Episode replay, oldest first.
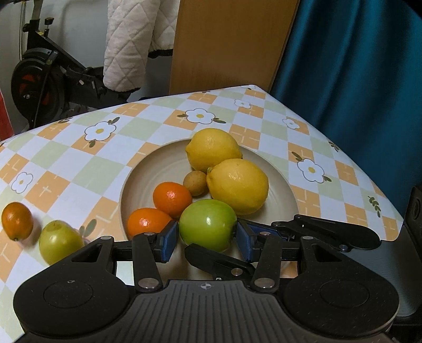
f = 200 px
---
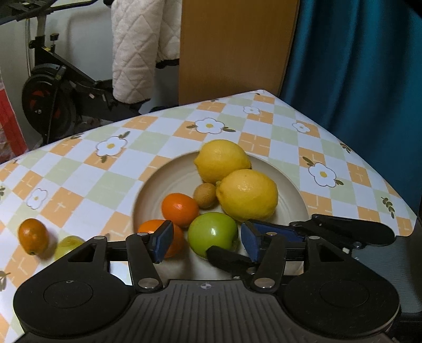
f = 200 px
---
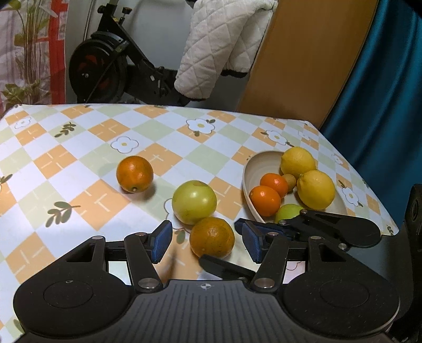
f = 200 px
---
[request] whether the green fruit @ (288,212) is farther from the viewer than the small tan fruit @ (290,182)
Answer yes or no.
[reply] No
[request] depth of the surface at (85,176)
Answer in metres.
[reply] Around 0.219 meters
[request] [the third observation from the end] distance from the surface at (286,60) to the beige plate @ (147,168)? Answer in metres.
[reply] Around 0.514 meters
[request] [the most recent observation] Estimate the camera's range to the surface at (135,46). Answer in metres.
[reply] Around 0.823 meters
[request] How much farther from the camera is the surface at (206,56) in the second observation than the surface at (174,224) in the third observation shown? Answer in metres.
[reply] 0.259 meters
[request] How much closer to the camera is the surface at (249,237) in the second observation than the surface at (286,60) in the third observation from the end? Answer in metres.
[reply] 0.340 meters
